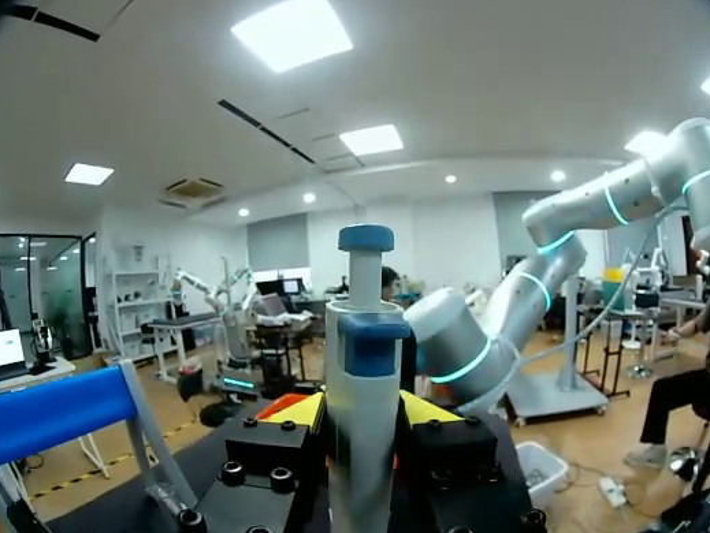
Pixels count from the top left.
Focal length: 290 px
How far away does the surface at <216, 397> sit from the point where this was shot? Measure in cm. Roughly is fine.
250 cm
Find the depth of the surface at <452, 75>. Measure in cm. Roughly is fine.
187 cm
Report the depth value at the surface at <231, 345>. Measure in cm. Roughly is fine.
276 cm
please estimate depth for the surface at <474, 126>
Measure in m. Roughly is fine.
2.72 m
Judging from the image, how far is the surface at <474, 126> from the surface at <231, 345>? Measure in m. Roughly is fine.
3.49 m
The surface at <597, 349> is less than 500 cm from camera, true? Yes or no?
yes
